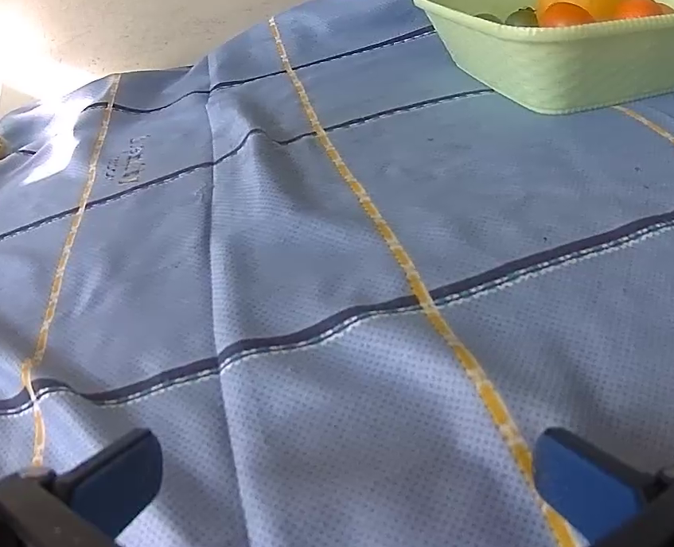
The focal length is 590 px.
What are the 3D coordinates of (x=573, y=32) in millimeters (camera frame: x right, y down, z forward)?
(110, -115, 248)

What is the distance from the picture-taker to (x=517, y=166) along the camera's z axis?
260 mm

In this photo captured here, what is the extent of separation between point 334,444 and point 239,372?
0.145 feet

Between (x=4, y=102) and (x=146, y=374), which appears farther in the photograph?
(x=4, y=102)

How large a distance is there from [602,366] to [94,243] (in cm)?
24.2

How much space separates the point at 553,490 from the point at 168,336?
0.149 meters

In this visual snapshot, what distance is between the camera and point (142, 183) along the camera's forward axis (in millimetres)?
332

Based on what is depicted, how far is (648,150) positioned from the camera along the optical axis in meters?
0.251

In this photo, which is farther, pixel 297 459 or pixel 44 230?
pixel 44 230

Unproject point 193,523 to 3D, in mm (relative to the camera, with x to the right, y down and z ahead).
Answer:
(-41, 70, 154)

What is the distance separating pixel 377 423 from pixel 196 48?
47.0 centimetres

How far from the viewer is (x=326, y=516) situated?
14.9 centimetres

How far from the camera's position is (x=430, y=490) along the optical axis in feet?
0.489

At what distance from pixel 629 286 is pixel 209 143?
0.261m

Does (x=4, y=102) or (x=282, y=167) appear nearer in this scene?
(x=282, y=167)

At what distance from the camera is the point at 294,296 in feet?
0.719

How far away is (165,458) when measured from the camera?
0.174 m

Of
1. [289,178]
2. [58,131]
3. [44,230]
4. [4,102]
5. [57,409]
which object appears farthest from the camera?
[4,102]

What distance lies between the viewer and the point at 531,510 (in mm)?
138

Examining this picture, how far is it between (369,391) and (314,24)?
0.386 meters

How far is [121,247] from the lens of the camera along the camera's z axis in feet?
0.910

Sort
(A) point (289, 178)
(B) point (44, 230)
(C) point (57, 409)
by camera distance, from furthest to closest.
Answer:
(B) point (44, 230) → (A) point (289, 178) → (C) point (57, 409)

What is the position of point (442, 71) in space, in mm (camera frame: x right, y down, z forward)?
(70, -136, 379)
